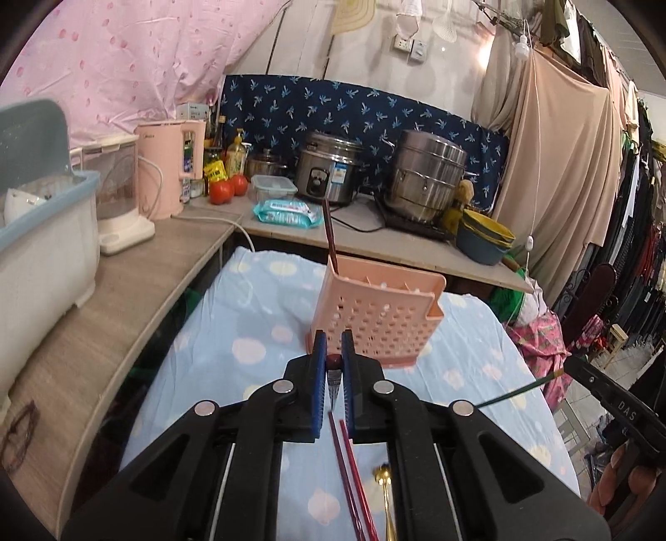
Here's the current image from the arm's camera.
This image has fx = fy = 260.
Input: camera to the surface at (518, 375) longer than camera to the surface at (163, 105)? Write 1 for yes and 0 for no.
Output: 0
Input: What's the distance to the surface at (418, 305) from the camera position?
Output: Estimated at 0.316m.
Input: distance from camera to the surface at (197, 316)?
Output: It's 0.360m away.
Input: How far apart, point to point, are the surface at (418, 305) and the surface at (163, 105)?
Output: Looks like 0.953m.
